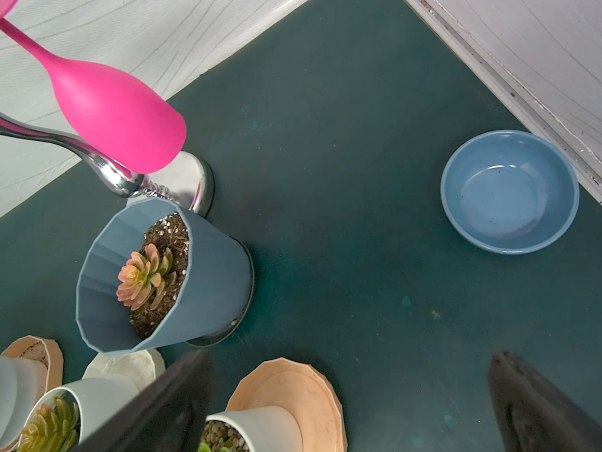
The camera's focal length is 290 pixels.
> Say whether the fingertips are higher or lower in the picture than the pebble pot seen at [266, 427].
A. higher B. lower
A.
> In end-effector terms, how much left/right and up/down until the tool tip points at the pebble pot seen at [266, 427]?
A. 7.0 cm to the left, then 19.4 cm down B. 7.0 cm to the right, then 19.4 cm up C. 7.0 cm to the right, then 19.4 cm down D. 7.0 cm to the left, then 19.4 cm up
A.
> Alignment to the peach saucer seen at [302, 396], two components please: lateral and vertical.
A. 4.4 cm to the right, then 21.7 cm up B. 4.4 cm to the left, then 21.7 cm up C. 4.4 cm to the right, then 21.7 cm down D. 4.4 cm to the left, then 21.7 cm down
D.
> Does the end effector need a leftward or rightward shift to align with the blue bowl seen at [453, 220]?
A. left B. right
B.
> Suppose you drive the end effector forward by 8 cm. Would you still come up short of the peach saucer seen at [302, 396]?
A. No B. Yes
B.
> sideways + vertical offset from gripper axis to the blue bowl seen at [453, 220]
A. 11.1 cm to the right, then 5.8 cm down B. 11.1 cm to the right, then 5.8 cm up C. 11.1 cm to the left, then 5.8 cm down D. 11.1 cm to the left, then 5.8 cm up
A.
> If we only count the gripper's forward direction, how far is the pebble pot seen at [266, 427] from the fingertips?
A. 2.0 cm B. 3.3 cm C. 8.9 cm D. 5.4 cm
C.
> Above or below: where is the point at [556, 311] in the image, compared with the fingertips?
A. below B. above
B.
